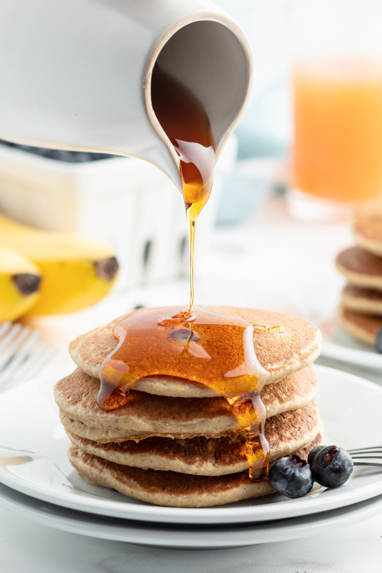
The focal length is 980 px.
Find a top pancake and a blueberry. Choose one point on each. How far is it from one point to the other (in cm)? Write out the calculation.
Top pancake: at (264, 344), depth ~ 38.1 cm
Blueberry: at (291, 476), depth ~ 35.9 cm
Offset in the image plane ~ 4.8 cm
Depth offset = 38.1 - 35.9 = 2.2 cm
Straight-line distance = sqrt(offset in the image plane**2 + depth offset**2) = sqrt(4.8**2 + 2.2**2) = 5.3 cm
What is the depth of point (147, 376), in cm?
35.9
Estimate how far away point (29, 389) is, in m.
0.44
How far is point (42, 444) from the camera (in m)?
0.41
